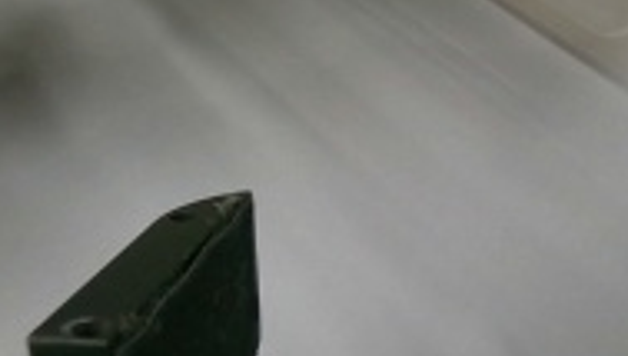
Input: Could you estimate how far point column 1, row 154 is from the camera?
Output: The camera is 20.8 cm from point column 1, row 154.
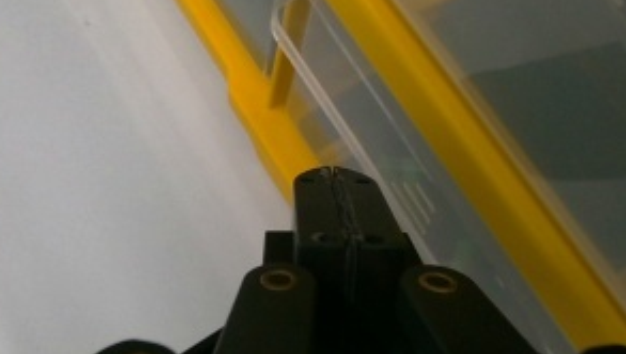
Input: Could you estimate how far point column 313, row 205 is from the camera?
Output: The camera is 9.6 cm from point column 313, row 205.
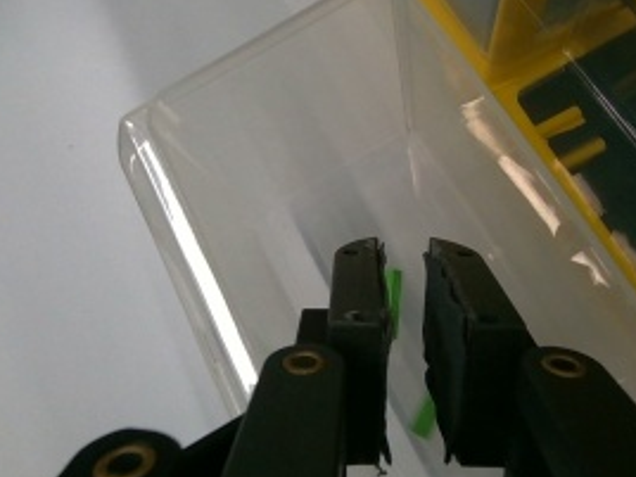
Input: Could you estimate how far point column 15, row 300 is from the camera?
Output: The camera is 23.0 cm from point column 15, row 300.
